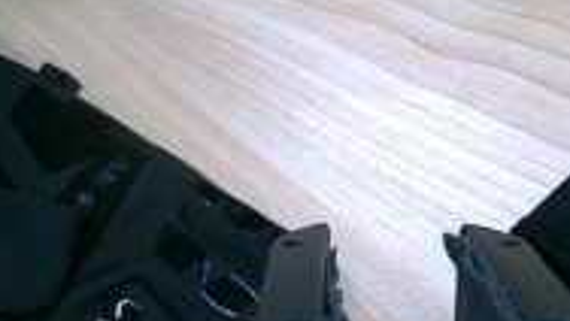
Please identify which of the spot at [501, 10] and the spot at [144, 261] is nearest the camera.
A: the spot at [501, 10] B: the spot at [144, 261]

B

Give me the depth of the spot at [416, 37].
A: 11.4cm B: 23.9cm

B

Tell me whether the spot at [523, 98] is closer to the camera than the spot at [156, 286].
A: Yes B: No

B

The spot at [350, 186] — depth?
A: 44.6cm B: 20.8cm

B

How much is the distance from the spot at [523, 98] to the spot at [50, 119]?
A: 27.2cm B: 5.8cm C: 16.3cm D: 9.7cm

C

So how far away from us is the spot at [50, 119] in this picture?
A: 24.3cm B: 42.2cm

A

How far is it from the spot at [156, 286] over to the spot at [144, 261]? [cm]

1.0cm

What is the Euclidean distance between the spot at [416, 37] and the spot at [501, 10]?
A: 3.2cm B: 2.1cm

A

